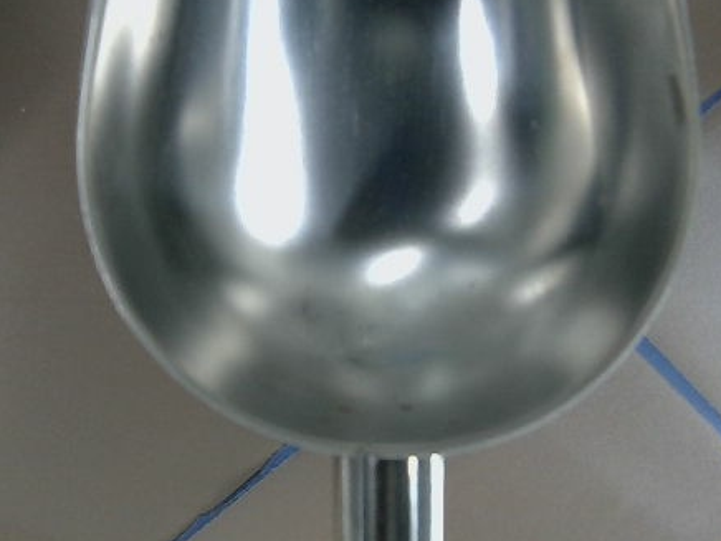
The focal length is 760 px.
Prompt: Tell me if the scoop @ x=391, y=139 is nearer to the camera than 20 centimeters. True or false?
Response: True.

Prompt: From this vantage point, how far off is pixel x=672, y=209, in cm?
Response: About 15.3 centimeters.

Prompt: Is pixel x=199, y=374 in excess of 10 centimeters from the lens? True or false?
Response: True.

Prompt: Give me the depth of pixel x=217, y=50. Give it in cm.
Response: About 14.3 centimeters.

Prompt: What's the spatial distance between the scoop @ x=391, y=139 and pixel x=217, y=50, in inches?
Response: About 1.5 inches.

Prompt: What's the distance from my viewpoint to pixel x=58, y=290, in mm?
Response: About 338 millimeters.

